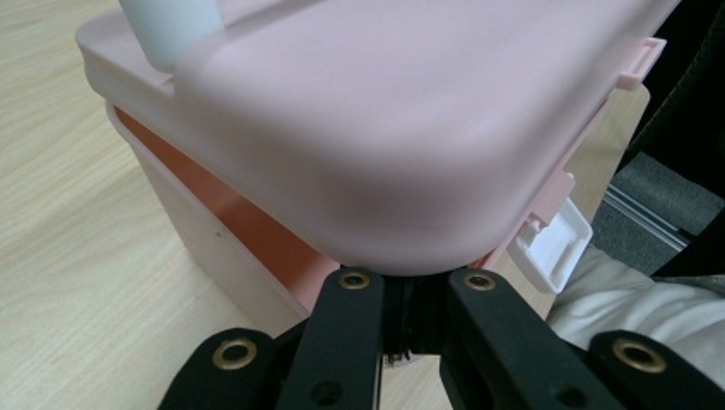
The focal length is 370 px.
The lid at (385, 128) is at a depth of 69 mm.
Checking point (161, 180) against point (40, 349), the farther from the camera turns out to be point (40, 349).
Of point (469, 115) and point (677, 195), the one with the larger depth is point (677, 195).
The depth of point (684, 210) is 1250 mm.
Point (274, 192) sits 84 mm from the camera.
